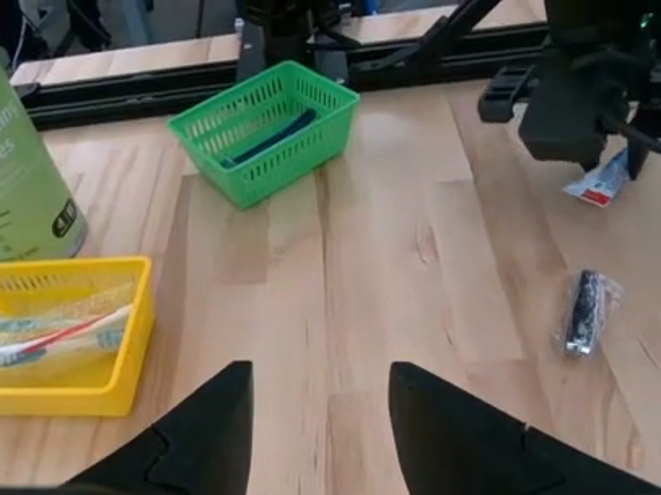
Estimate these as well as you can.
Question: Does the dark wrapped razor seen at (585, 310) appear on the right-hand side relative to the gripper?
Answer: Yes.

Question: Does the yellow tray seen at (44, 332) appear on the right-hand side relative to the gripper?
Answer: No.

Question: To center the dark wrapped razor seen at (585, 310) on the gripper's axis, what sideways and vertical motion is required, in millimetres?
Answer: The gripper should go 200 millimetres to the right and 75 millimetres down.

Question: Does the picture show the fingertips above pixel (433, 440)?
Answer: Yes.

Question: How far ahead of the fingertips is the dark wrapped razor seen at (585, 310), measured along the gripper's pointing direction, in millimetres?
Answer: It's 238 millimetres.

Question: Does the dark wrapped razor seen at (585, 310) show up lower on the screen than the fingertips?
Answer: No.

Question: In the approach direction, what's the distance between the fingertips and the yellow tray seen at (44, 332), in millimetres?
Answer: 249 millimetres from the fingertips.

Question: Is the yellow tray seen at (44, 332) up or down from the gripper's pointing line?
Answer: For pointing at the yellow tray seen at (44, 332), the required vertical shift in the gripper's own frame is down.

